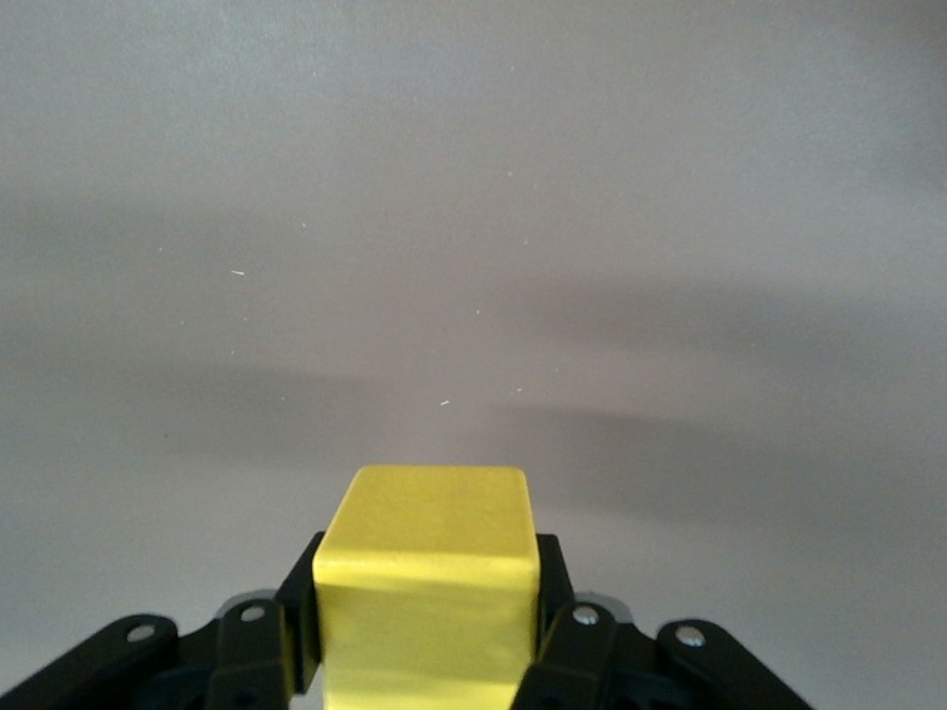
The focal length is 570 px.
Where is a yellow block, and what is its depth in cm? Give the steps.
Pixel: (429, 571)
Endpoints: (315, 587), (539, 587)
Span in the image = 539 - 315 = 224 px
Physical span: about 4.9 cm
Distance = focal length * physical span / span in the image = 570 * 4.9 / 224 = 12.5 cm
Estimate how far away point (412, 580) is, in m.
0.123
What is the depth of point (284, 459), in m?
0.319
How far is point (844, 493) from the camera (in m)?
0.307
